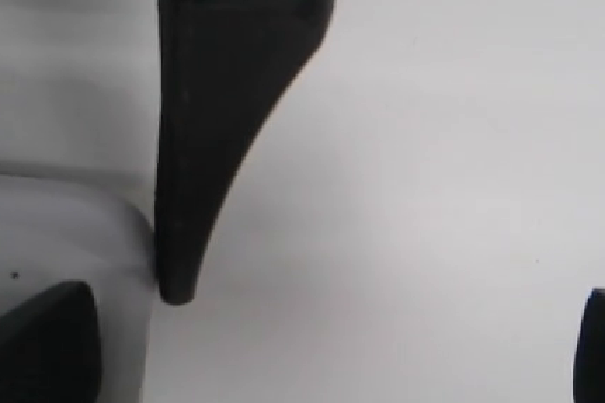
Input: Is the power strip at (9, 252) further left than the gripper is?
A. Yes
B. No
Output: A
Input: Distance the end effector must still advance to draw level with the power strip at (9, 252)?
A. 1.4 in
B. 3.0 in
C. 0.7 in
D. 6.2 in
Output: C
